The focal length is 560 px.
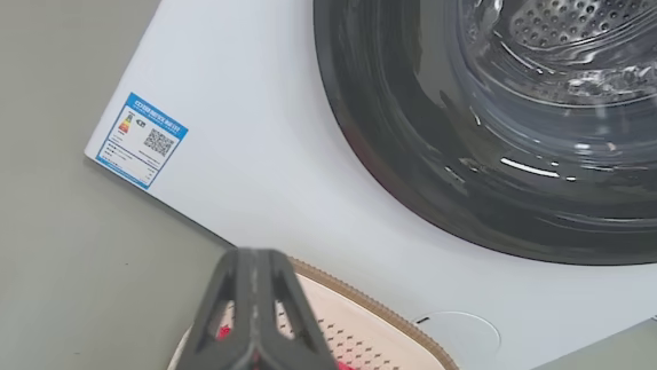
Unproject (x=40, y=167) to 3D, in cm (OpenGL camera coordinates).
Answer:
(-33.0, 2.0, -61.5)

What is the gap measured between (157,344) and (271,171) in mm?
221

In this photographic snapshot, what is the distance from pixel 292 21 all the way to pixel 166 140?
0.662 feet

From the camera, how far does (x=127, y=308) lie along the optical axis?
57.4 centimetres

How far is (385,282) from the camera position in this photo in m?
0.690

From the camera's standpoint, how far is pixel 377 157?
538 millimetres

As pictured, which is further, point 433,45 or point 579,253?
point 579,253

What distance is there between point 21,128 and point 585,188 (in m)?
0.610

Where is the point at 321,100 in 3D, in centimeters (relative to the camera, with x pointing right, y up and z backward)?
(-0.8, 7.9, -54.1)

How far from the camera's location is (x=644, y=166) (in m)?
0.551

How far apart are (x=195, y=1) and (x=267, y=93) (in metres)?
0.105

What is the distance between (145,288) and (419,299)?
1.081ft

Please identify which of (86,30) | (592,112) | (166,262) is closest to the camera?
(592,112)

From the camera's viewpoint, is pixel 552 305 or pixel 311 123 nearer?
pixel 311 123

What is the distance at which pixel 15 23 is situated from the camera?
0.731 metres

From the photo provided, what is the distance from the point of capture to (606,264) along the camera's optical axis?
23.55 inches

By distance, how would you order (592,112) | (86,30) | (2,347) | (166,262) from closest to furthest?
1. (2,347)
2. (592,112)
3. (166,262)
4. (86,30)

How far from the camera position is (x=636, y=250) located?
1.902 feet

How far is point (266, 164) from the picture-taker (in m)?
0.603

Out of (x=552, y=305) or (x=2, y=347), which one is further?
(x=552, y=305)

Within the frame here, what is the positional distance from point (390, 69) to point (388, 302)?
1.085 ft

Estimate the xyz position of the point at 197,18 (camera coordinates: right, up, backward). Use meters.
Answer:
(-0.120, 0.150, -0.511)

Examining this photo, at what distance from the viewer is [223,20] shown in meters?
0.509
